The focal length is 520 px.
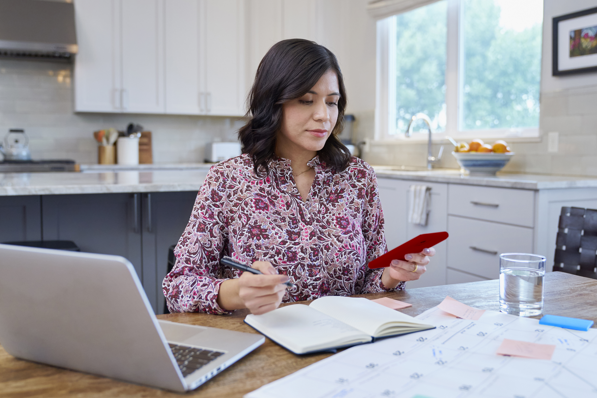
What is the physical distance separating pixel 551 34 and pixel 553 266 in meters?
1.82

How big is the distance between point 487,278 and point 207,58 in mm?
3083

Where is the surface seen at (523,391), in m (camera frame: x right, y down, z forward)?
(0.28, 0.24, 0.64)

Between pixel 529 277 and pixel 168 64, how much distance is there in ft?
13.0

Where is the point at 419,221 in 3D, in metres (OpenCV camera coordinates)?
(0.70, 0.13, 2.98)

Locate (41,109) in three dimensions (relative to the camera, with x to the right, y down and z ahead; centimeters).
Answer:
(-219, -76, 438)

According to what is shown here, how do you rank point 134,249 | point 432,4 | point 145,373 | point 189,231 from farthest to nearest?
1. point 432,4
2. point 134,249
3. point 189,231
4. point 145,373

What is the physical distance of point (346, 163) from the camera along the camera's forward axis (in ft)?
4.53

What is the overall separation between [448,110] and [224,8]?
85.5 inches

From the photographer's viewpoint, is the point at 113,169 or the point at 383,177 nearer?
the point at 383,177

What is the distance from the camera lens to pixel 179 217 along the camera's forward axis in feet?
8.06

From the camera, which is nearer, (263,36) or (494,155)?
(494,155)

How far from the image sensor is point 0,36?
3.75 metres

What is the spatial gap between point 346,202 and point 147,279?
1.44 m

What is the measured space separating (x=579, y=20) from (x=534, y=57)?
0.40 metres

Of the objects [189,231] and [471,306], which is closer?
[471,306]

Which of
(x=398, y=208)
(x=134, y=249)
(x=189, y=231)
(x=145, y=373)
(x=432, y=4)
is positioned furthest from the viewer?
(x=432, y=4)

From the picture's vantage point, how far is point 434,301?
3.44 feet

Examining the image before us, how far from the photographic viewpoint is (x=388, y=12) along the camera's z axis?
4.24 meters

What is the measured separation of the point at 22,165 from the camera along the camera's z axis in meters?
3.84

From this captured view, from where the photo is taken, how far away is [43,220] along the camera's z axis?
7.24 ft

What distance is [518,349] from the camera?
2.51 feet

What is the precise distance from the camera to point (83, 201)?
7.45 ft
